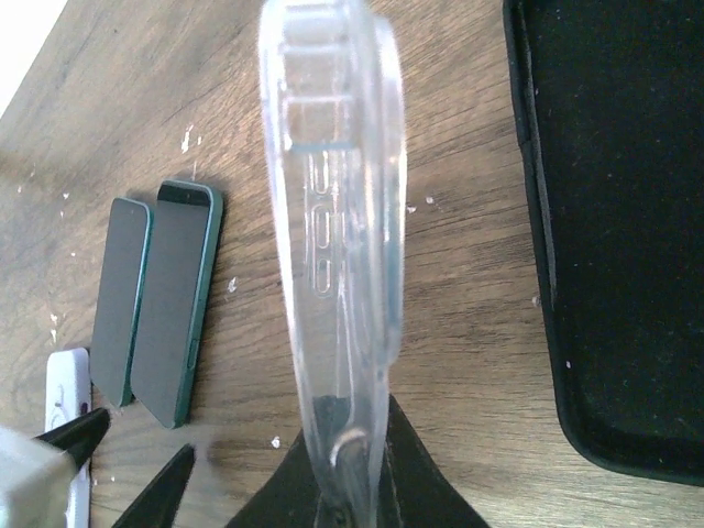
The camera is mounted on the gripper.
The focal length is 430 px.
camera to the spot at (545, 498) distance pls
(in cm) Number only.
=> 12.8
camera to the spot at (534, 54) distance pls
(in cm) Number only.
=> 13.6
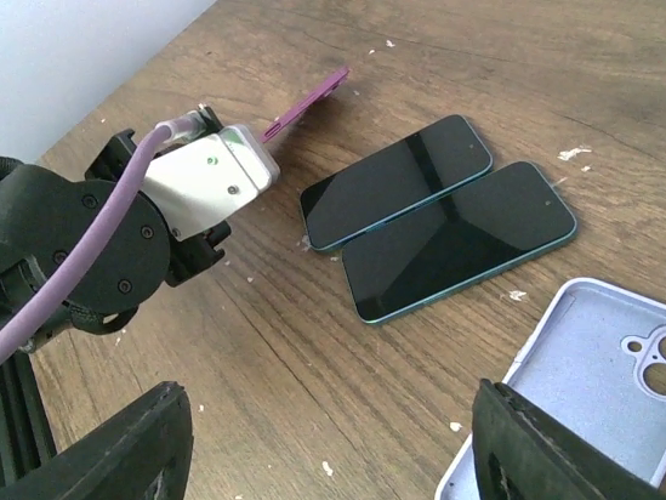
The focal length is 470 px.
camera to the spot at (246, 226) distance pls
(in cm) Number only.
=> 41.5
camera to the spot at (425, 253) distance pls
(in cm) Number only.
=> 31.7
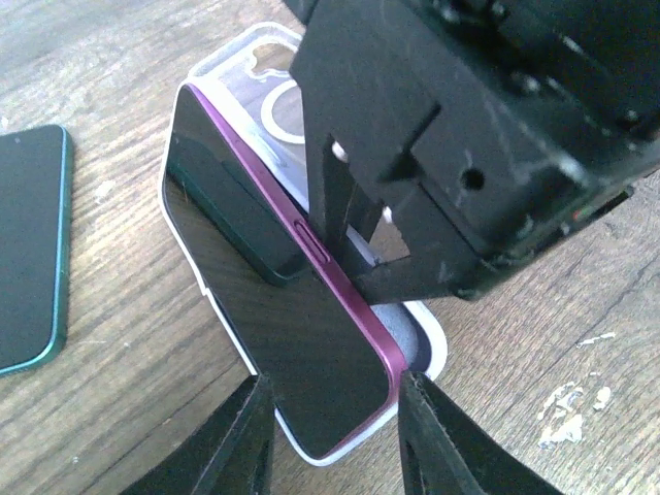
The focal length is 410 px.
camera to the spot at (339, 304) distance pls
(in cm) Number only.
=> 11.9
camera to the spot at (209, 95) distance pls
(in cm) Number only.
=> 15.1
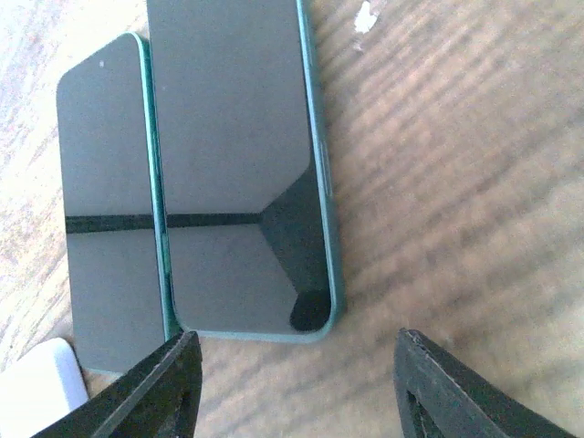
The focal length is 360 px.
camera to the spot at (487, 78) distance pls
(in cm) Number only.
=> 9.2
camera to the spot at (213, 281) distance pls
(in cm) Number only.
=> 12.8
